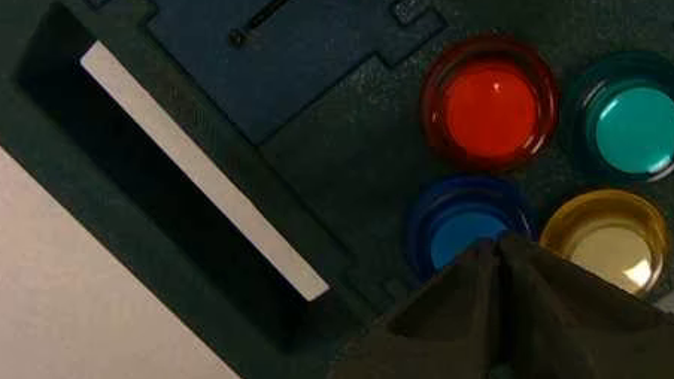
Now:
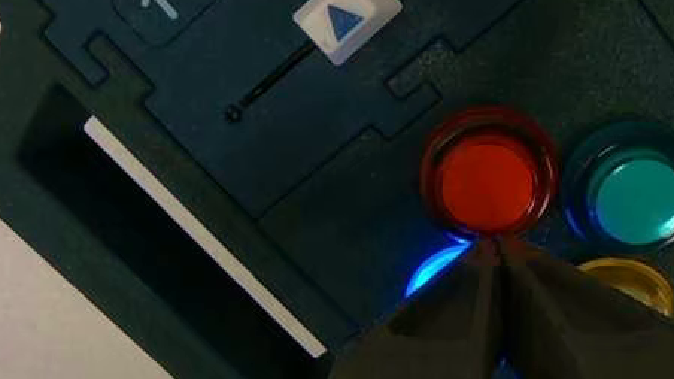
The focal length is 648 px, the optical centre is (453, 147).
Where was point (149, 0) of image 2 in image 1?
out of view
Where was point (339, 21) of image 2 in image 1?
out of view
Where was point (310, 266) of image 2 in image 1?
[310, 196]
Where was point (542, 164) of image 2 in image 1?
[543, 94]
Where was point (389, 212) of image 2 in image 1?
[391, 141]
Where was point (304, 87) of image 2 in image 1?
[309, 12]
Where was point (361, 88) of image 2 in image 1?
[366, 14]
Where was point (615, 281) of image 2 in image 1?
[611, 212]
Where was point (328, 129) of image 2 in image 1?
[332, 55]
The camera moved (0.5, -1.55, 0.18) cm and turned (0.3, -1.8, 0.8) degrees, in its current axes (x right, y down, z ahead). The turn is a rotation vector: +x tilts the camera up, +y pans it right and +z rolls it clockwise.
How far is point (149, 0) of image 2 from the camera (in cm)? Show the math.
In image 1: out of view, so can't triangulate
Estimated depth ≈ 13.5 cm
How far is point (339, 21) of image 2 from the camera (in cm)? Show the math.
In image 1: out of view, so can't triangulate
Estimated depth ≈ 12.2 cm
